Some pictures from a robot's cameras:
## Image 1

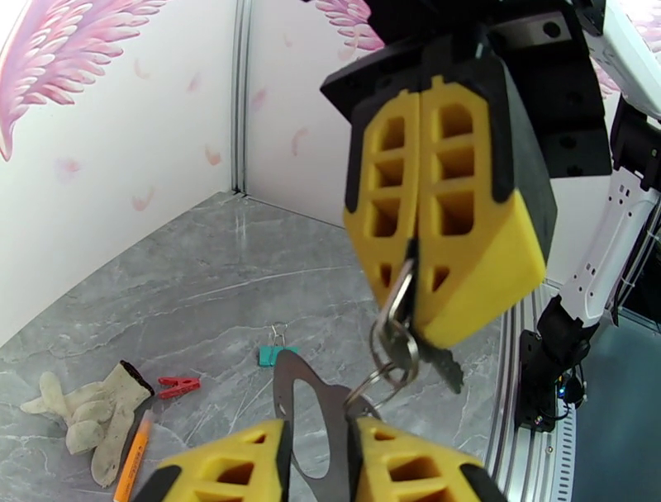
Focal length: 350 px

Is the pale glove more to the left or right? left
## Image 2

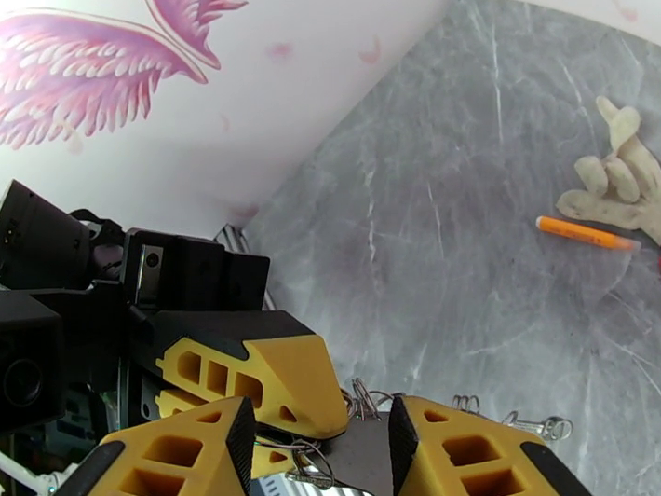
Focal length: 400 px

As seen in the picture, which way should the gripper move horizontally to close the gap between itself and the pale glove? right
